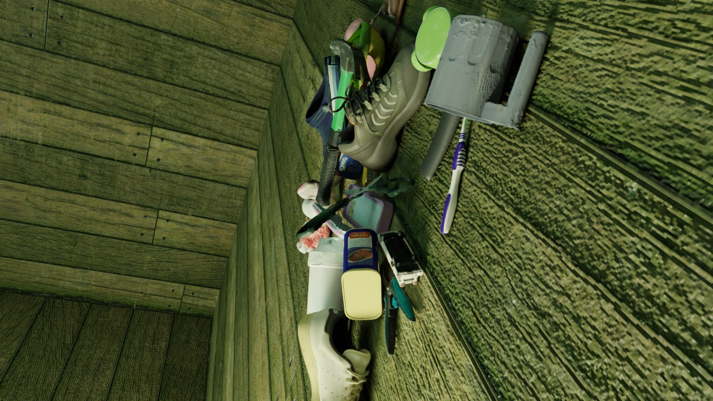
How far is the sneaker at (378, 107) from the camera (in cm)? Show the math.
Edge pixels: (412, 45), (353, 159)
True size across the view ~ 21.3 cm
Size in pixels = sqrt((412 - 353)**2 + (159 - 45)**2) = 128 px
Focal length ~ 510 px
Depth = focal length * true size / size in pixels = 510 * 21.3 / 128 = 84.9 cm
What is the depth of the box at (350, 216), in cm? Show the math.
Edge pixels: (315, 214), (389, 199)
True size across the view ~ 13.5 cm
Size in pixels = sqrt((389 - 315)**2 + (214 - 199)**2) = 76 px
Depth = focal length * true size / size in pixels = 510 * 13.5 / 76 = 90.6 cm
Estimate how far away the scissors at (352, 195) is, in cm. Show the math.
Edge pixels: (295, 235), (412, 181)
True size across the view ~ 21.0 cm
Size in pixels = sqrt((412 - 295)**2 + (235 - 181)**2) = 129 px
Depth = focal length * true size / size in pixels = 510 * 21.0 / 129 = 83.0 cm
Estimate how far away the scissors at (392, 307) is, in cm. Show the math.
Edge pixels: (387, 263), (390, 355)
True size across the view ~ 13.3 cm
Size in pixels = sqrt((390 - 387)**2 + (355 - 263)**2) = 92 px
Depth = focal length * true size / size in pixels = 510 * 13.3 / 92 = 73.7 cm
